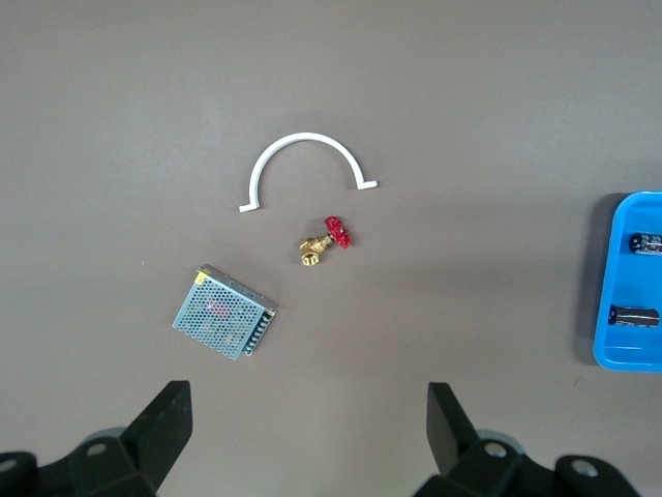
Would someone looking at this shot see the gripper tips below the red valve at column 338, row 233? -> Yes.
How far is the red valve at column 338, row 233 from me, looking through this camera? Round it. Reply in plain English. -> The red valve at column 338, row 233 is at a depth of 0.56 meters.
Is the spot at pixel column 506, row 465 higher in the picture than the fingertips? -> No.
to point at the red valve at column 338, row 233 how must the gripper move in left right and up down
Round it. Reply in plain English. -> Depth aside, aligning with the red valve at column 338, row 233 needs a move of 0.02 meters right and 0.05 meters up.
